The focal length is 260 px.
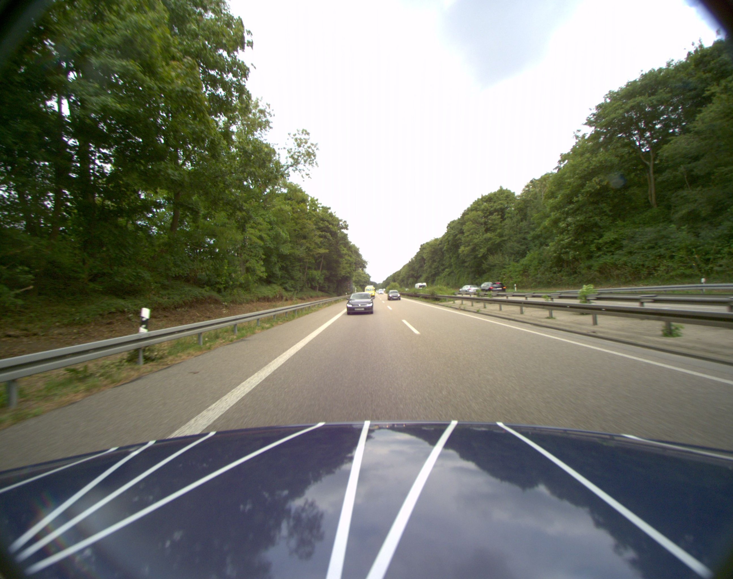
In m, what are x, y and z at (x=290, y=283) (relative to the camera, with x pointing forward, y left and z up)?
(28.58, 8.59, 1.00)

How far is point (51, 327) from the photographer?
7416 millimetres

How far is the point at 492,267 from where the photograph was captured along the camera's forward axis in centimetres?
4974

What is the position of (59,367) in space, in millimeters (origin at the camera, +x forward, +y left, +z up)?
(4134, 4951, -1203)

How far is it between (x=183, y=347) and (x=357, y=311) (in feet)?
32.8

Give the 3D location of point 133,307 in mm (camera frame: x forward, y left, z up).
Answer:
(10033, 9147, -579)

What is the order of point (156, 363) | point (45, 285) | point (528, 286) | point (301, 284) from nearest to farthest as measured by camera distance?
point (156, 363) → point (45, 285) → point (301, 284) → point (528, 286)

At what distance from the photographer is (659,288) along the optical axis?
18.3 meters

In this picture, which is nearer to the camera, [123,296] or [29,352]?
[29,352]

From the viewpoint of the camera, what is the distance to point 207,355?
7.15 metres

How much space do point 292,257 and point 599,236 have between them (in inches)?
1337

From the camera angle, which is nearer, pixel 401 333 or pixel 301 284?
pixel 401 333

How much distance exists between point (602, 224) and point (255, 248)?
114 feet

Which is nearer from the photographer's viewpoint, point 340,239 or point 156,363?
point 156,363

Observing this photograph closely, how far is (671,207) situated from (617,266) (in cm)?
706

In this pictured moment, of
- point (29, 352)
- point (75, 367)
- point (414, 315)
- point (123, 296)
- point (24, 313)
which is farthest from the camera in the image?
point (414, 315)

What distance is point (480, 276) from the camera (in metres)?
57.9

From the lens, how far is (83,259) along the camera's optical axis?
909cm

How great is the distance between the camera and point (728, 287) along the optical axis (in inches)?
580

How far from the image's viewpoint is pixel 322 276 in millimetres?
44289

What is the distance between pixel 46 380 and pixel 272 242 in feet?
72.6

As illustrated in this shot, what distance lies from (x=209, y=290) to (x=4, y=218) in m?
9.25

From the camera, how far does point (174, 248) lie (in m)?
12.1
